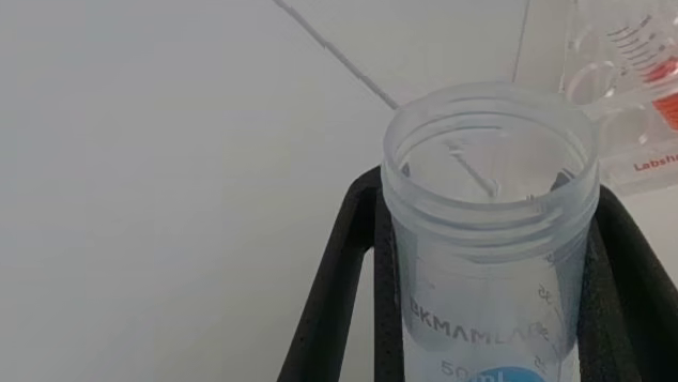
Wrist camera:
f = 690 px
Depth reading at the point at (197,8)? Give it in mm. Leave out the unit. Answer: 358
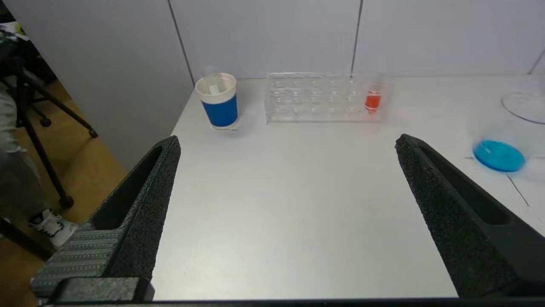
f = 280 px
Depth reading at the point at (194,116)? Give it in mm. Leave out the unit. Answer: 624
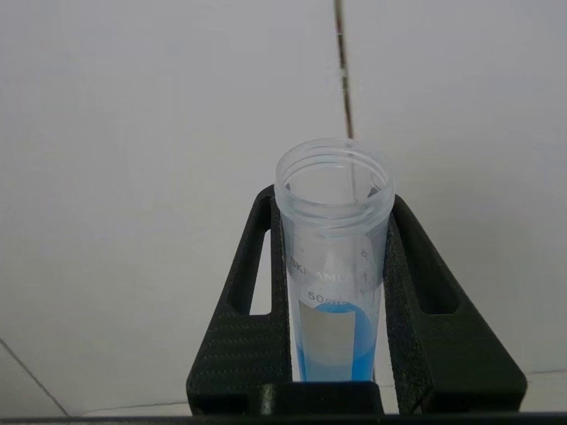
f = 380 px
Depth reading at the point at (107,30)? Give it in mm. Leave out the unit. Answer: 254
